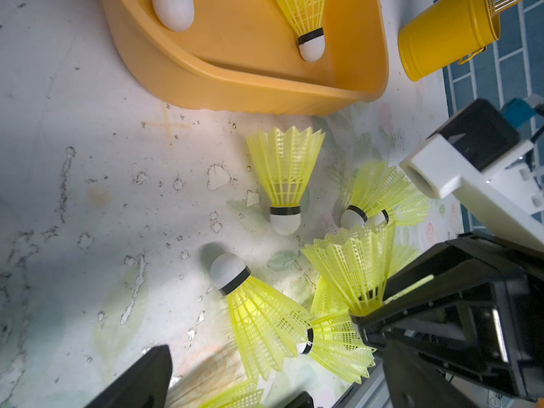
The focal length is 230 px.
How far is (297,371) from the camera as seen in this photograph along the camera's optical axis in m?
0.217

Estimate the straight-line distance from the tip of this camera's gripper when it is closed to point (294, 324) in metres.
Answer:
0.074

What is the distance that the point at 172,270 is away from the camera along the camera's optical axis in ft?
0.526

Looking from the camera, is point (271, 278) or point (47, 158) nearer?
point (47, 158)

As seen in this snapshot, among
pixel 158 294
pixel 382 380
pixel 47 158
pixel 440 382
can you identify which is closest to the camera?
pixel 440 382

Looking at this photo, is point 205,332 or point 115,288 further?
point 205,332

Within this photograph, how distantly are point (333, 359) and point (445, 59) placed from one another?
467mm

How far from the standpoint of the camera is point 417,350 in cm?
12.8

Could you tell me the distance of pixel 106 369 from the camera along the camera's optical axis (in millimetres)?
133

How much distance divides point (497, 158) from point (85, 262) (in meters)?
0.227

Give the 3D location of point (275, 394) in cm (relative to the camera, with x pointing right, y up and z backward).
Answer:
(0.3, -16.3, -20.0)

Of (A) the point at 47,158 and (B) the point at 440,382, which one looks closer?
(B) the point at 440,382

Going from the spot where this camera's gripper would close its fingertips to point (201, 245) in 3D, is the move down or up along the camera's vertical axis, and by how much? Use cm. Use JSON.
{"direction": "up", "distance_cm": 2.6}

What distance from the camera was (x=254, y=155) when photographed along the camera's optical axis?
0.632 ft

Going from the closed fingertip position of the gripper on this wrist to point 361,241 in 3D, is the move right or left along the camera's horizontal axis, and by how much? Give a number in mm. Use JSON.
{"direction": "right", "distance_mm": 60}

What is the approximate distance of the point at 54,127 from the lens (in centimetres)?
13.4

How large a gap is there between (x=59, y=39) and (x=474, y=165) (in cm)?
23.7

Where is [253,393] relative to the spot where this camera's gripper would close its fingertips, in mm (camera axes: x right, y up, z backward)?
(-17, -92, -90)

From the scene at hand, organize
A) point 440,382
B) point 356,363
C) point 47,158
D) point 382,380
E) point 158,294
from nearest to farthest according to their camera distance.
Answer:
point 440,382, point 47,158, point 158,294, point 356,363, point 382,380

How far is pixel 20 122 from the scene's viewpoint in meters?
0.126

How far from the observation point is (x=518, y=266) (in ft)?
0.344

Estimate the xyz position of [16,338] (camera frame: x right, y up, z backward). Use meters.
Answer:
(-0.130, -0.064, -0.115)

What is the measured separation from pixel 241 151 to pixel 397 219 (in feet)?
0.677

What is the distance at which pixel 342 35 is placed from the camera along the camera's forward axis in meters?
0.256

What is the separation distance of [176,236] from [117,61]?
0.370ft

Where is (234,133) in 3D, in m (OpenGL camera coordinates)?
(-0.032, 0.055, -0.199)

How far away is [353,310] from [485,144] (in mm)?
118
